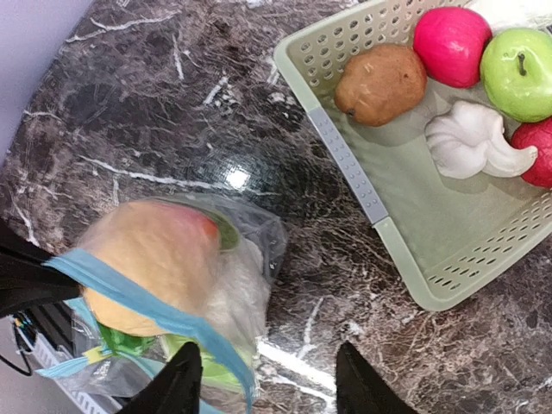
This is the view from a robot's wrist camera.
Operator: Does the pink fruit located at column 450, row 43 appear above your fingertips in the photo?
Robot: Yep.
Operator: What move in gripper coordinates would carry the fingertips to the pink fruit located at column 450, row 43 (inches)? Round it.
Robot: The TCP reaches the pink fruit located at column 450, row 43 after a tool-frame translation of 6 inches to the right, 5 inches up and 6 inches forward.
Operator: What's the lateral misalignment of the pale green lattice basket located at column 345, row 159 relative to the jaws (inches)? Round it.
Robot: For the pale green lattice basket located at column 345, row 159: 2 inches to the right.
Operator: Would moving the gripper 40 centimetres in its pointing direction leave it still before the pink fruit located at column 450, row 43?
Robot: Nope.
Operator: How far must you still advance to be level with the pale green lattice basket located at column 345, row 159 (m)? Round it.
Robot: Close to 0.10 metres.
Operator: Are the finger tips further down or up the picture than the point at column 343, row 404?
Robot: In the picture, the finger tips appear further up.
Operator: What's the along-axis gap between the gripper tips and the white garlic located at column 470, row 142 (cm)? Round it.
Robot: Approx. 14 centimetres.
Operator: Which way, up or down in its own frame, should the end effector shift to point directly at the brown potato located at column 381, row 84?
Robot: In the gripper's frame, pointing straight at the brown potato located at column 381, row 84 requires the gripper to move up.
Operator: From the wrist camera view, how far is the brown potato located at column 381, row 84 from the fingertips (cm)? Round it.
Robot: The gap is 20 centimetres.
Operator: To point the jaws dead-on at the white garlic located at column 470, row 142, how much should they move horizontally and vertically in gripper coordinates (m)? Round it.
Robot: The alignment correction needed for the white garlic located at column 470, row 142 in the gripper's own frame is 0.16 metres to the right and 0.05 metres up.
